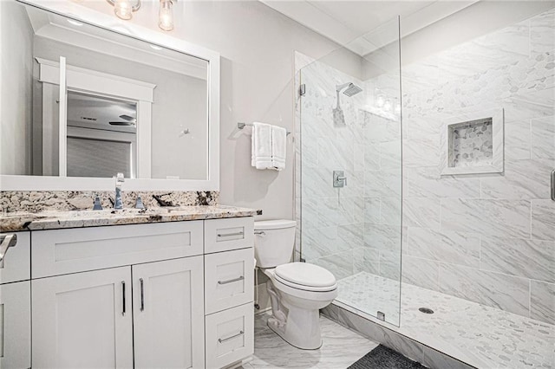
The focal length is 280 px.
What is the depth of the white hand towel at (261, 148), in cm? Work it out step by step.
Endpoints: (261, 122), (261, 169)
Actual size ≈ 35.4 cm
Apparent size = 169 − 122 = 47 px
Distance = focal length × actual size / apparent size = 280 × 35.4 / 47 = 210.9 cm
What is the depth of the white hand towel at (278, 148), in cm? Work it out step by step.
Endpoints: (279, 126), (279, 170)
Actual size ≈ 35.2 cm
Apparent size = 170 − 126 = 44 px
Distance = focal length × actual size / apparent size = 280 × 35.2 / 44 = 224.0 cm
